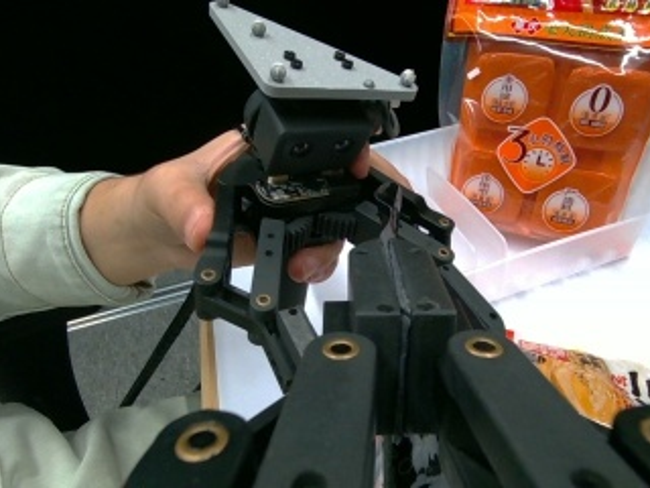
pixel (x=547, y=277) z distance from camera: 34.0 centimeters
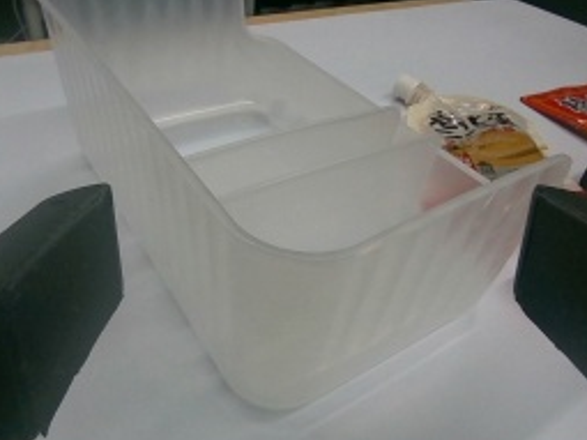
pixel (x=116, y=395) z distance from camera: 18.3 centimeters
